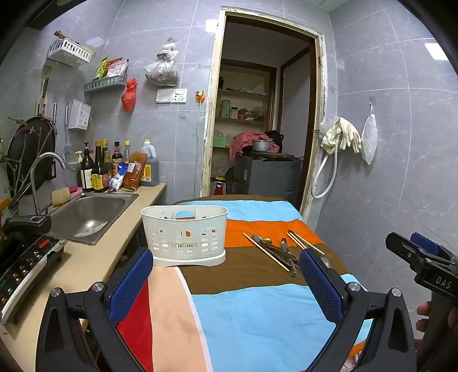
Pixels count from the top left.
(1) How wide is the white plastic utensil holder, so I know how far to open the claw? Reply in plain English.
Solution: Probably around 17.5 centimeters.
(2) Can you measure the steel sink at (89, 214) to the open doorway at (263, 114)? Reply in plain English.
Solution: Roughly 223.4 centimeters.
(3) Compute the depth of the steel sink in camera coordinates. Reply in plain English.
Solution: Approximately 68.8 centimeters.
